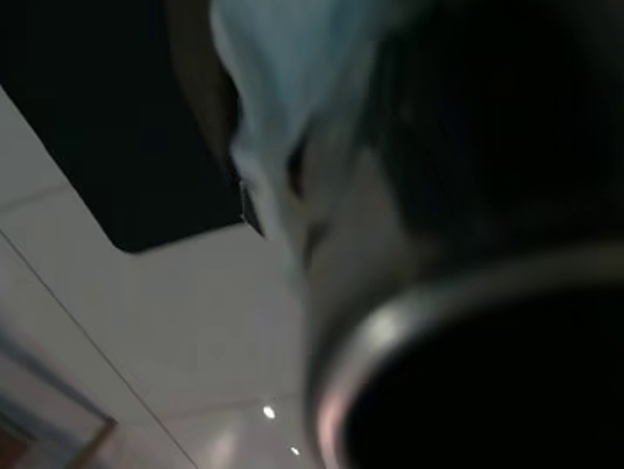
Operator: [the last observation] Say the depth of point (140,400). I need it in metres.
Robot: 1.26 meters
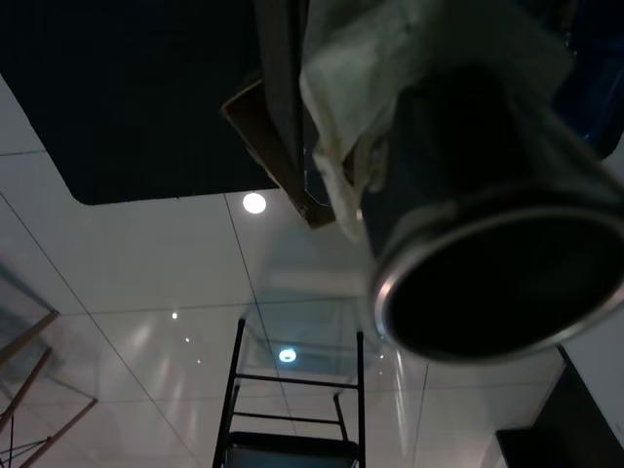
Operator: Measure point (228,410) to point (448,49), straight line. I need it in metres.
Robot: 1.07 meters
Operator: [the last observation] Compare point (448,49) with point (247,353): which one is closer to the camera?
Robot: point (448,49)
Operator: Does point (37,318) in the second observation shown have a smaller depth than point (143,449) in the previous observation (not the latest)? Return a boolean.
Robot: true
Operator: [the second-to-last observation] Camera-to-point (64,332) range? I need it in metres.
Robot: 1.18 meters
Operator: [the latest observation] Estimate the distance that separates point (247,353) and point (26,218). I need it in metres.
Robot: 0.70 meters
